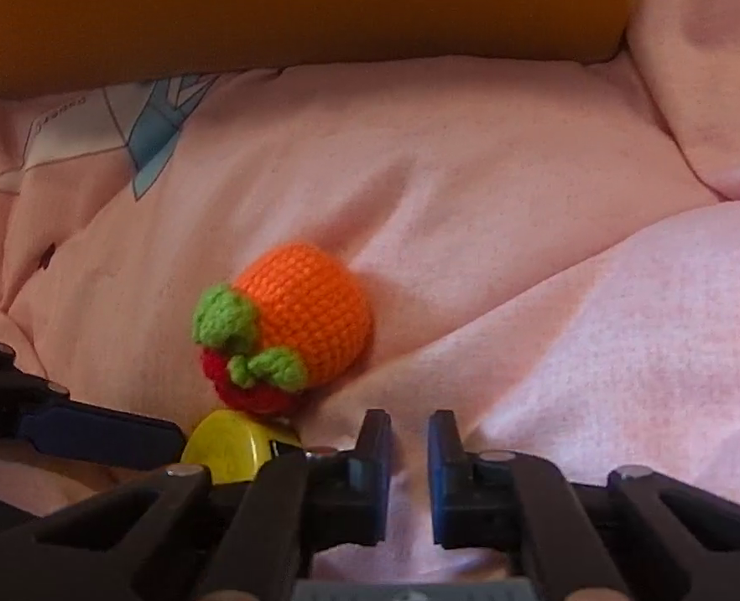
So how far away from us is the spot at (98, 143) in this picture?
[1] 1.116 m [2] 0.111 m [3] 0.518 m [4] 0.240 m
Answer:
4
how far is it the spot at (732, 520) to the spot at (256, 104)
[1] 0.361 m [2] 0.617 m [3] 0.211 m [4] 1.053 m
Answer:
3
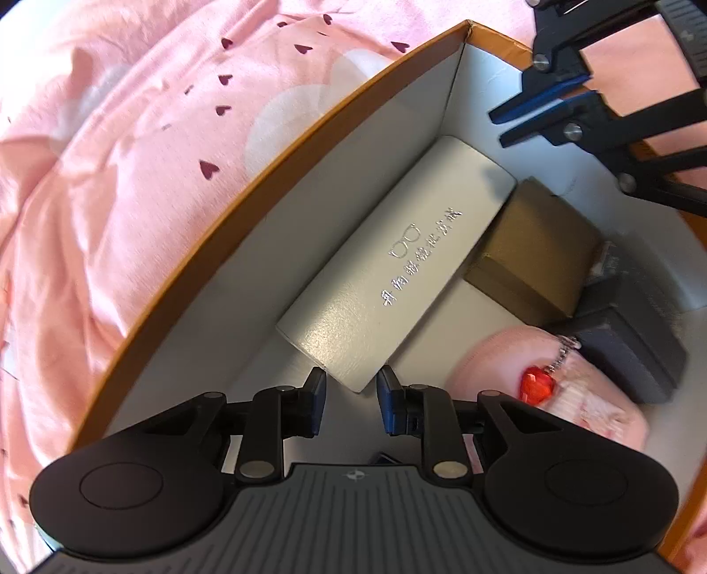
So how far away from us is the spot at (119, 120) in this picture?
[1] 0.462 m [2] 0.221 m
Answer:
2
how far is it the spot at (295, 421) to the spot at (445, 541)
[1] 0.134 m [2] 0.062 m [3] 0.091 m [4] 0.197 m
Answer:
2
